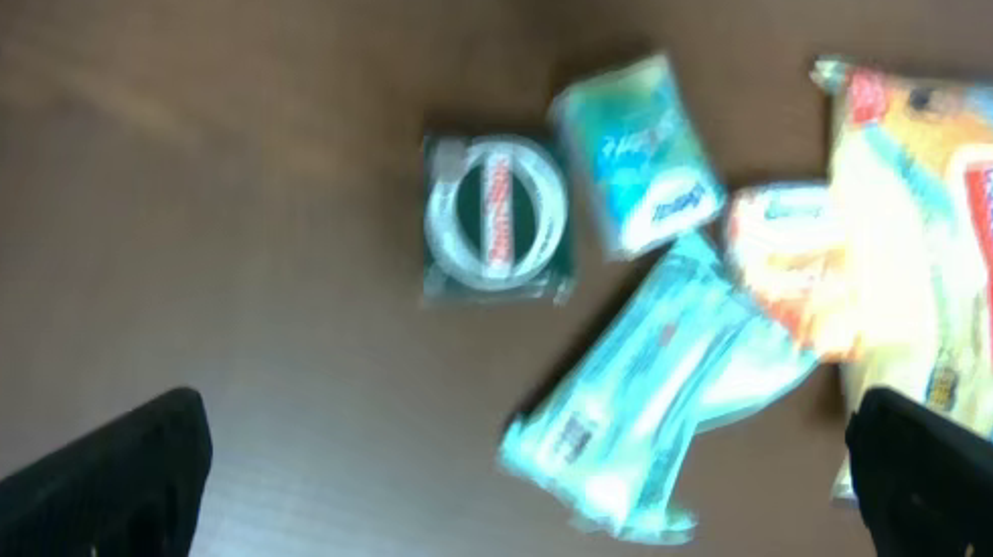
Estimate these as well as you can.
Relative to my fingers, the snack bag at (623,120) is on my right.
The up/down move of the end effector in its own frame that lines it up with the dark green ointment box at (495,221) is 5.4 cm down.
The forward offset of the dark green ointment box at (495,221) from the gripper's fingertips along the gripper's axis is 16.1 cm.
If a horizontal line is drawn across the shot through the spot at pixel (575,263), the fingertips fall below it.
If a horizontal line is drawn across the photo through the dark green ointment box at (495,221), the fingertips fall below it.
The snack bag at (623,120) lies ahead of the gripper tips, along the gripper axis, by 18.5 cm.
